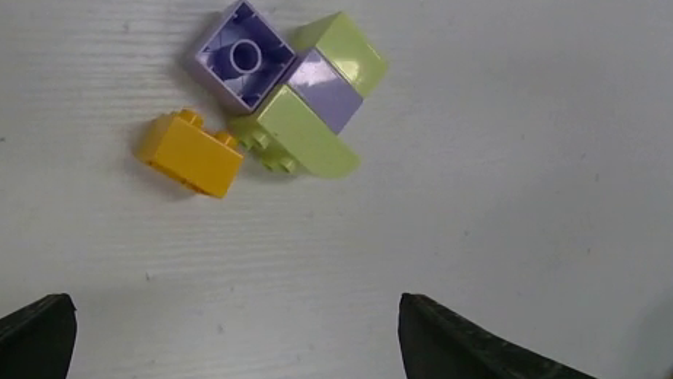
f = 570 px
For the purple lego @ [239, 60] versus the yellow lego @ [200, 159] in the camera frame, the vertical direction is up.
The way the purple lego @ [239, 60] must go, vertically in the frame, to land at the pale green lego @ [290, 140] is down.
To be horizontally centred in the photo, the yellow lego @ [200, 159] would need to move right.
